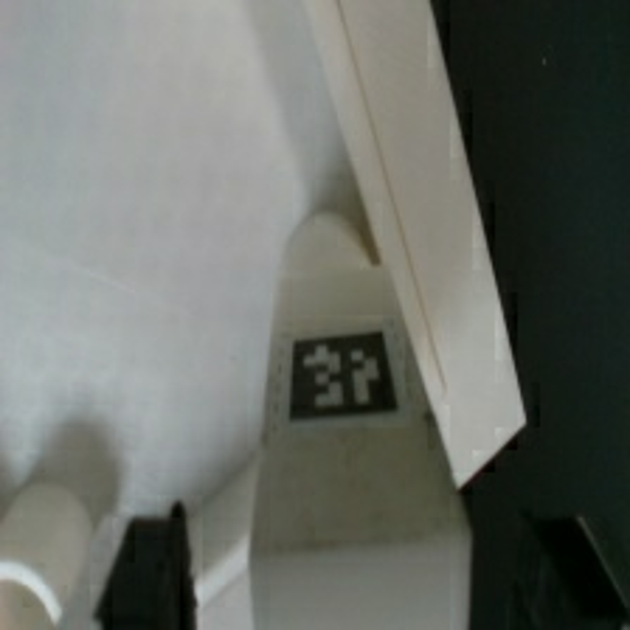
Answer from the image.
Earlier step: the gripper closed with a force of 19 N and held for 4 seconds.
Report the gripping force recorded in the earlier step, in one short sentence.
The gripper closed with a force of 19 N.

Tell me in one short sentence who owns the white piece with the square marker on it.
I can't tell who owns it from the photo.

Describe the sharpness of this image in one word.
Blurry

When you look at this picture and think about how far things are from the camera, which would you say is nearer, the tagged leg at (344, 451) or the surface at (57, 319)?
tagged leg at (344, 451)

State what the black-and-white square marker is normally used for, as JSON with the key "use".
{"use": "letting a camera identify and locate an object"}

